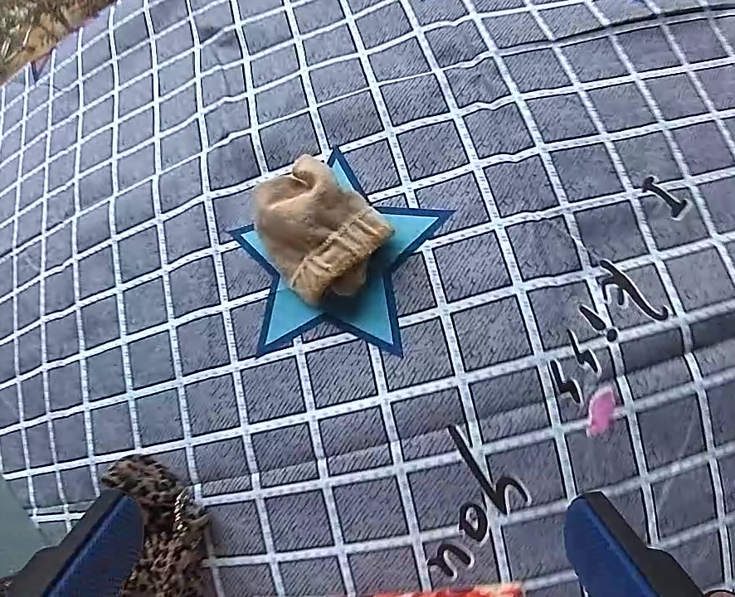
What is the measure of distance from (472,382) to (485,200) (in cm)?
10.3

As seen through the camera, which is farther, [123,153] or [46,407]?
[123,153]

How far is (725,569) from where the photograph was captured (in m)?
0.20

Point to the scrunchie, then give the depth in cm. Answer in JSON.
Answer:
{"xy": [163, 546], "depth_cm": 25.0}

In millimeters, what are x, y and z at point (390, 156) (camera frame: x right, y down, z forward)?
(14, -87, 305)

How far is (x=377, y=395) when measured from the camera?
27.1 centimetres

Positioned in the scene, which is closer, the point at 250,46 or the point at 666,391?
the point at 666,391

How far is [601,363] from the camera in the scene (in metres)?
0.24

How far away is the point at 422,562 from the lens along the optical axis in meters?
0.24

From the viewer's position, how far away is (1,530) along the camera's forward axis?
0.907 ft

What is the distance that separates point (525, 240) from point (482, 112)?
0.287 ft

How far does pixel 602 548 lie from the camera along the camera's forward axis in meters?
0.09

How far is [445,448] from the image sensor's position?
0.26 m

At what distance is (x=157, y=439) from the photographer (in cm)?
30.0

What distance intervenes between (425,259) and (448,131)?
83 millimetres

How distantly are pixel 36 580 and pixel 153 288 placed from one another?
282 mm

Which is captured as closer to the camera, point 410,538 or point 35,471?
point 410,538

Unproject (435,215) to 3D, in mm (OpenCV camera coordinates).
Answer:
(39, -48, 290)
